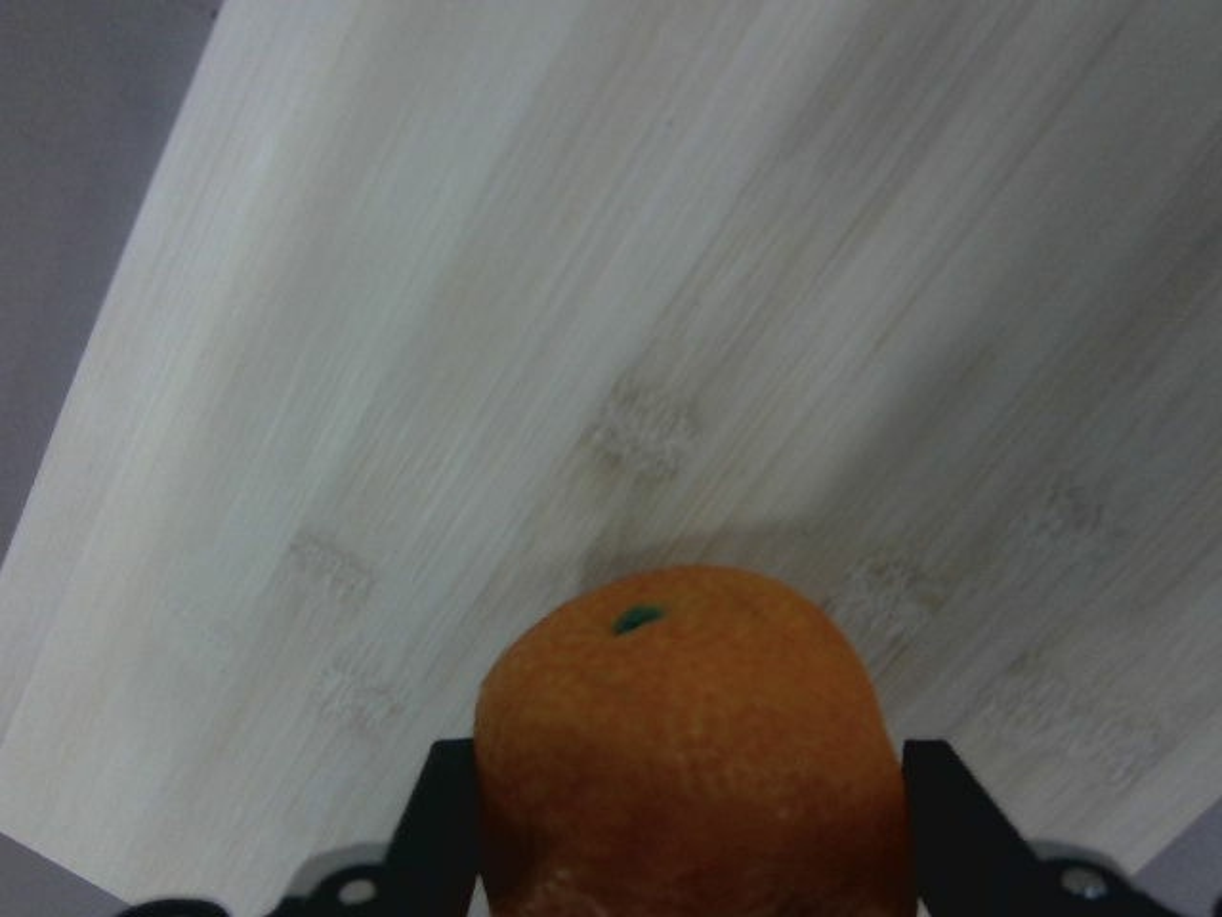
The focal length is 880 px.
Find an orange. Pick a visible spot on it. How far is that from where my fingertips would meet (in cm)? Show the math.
Where the fingertips would meet: pixel (684, 779), depth ≈ 16.0 cm
Orange: pixel (684, 755), depth ≈ 12.2 cm
Ahead = object depth - fingertip depth = 12.2 - 16.0 = -3.8 cm
Right of the fingertips ≈ -0.3 cm
Down from the fingertips ≈ -1.7 cm
Total distance = √(ahead² + right² + down²) = √((-3.8)² + (-0.3)² + (-1.7)²) = 4.2 cm
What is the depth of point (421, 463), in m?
0.166
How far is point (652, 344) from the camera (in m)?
0.155
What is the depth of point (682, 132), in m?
0.145
